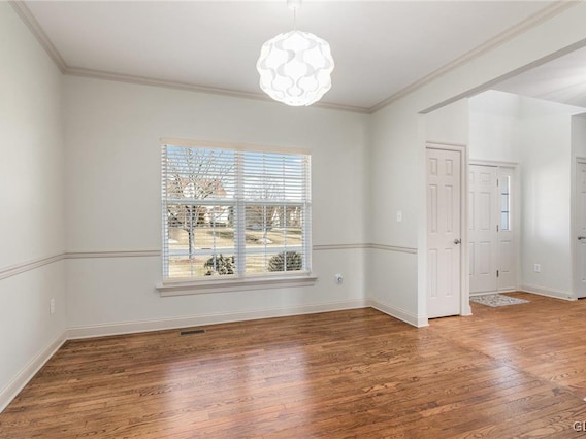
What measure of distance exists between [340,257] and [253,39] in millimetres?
2697

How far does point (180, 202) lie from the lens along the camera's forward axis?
3.43m

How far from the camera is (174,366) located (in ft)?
8.33

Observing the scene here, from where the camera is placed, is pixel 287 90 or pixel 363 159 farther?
pixel 363 159

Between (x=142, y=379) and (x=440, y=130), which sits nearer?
(x=142, y=379)

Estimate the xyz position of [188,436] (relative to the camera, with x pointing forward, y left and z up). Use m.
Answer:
(1.73, 0.58, -1.20)

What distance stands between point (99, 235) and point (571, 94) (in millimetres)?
5466

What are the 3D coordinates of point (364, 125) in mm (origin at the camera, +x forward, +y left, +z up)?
(4303, -952, 1264)

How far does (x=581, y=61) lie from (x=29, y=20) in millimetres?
4572

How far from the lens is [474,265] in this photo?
197 inches

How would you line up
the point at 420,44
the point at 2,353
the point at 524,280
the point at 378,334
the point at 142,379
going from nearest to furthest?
the point at 2,353 → the point at 142,379 → the point at 420,44 → the point at 378,334 → the point at 524,280

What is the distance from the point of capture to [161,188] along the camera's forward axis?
3346 millimetres

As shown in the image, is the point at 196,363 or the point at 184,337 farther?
the point at 184,337

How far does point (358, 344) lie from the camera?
9.99 ft

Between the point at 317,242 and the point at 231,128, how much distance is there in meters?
1.73

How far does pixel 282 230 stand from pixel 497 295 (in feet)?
11.9

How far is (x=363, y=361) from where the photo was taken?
2.69m

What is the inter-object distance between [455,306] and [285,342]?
228 centimetres

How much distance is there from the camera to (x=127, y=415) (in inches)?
74.5

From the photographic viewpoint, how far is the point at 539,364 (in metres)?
2.68

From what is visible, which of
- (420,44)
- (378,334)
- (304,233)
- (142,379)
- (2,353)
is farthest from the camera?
(304,233)

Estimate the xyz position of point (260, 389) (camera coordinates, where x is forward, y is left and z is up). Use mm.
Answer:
(2221, 231, -1189)

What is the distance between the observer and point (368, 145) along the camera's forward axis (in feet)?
14.2
